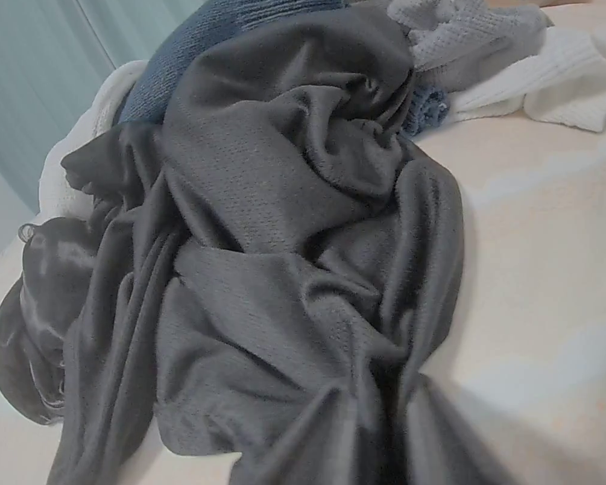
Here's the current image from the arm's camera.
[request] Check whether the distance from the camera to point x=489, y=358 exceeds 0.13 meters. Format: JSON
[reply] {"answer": false}
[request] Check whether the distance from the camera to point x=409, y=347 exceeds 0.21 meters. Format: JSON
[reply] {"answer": false}
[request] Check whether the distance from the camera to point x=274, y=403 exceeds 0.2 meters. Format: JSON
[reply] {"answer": false}
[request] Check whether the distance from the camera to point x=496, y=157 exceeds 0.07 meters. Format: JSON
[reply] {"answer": true}
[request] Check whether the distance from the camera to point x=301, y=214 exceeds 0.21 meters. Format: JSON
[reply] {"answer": false}
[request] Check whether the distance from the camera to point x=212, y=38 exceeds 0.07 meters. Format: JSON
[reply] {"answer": true}
